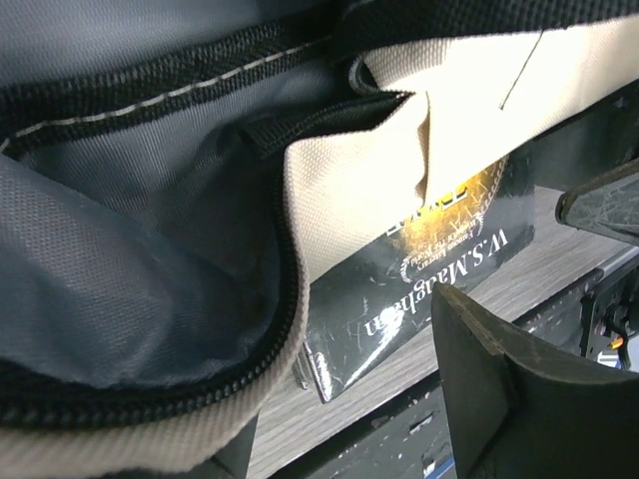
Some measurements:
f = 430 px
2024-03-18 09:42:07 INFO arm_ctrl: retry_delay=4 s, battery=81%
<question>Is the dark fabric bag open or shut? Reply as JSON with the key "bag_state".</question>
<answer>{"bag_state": "open"}</answer>
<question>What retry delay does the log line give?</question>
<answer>4 s</answer>
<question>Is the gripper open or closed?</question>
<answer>It is open.</answer>
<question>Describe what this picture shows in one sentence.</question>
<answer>A dark bag with cream trim lies partly over a dark-covered book marked W.S. Maugham on a greyish surface, with dark gripper fingers at the right.</answer>
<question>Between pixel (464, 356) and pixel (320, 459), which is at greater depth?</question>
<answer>pixel (320, 459)</answer>
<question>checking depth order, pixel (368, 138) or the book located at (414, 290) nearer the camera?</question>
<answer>pixel (368, 138)</answer>
